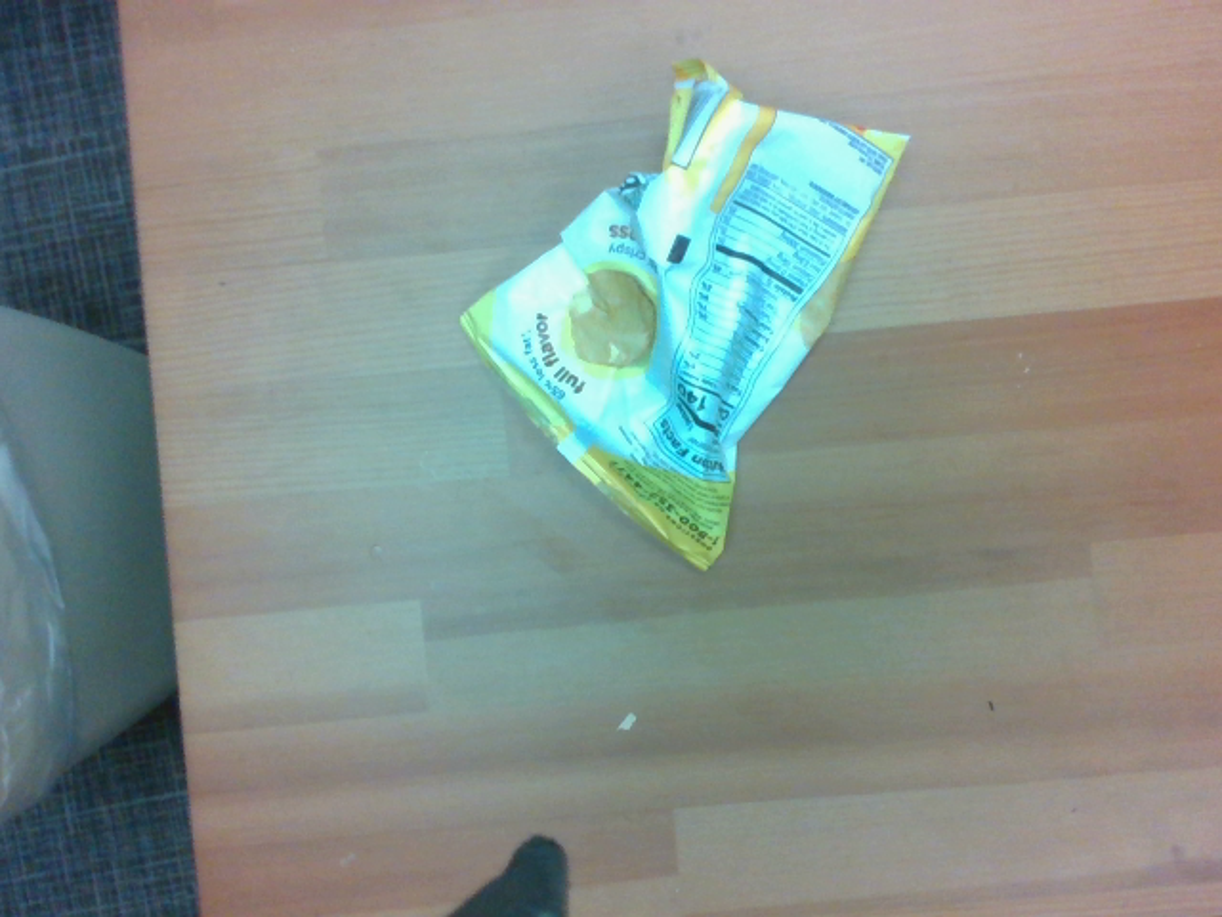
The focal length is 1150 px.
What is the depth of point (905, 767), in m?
0.42
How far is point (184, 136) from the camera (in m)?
0.42
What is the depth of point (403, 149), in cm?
42.1
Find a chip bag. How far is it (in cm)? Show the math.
Pixel: (697, 327)
Edge pixels: (575, 468), (749, 102)
Apparent size = √((749 − 575)² + (468 − 102)²) = 405 px
True size ≈ 13.6 cm
Depth = focal length × true size / apparent size = 1150 × 13.6 / 405 = 38.6 cm
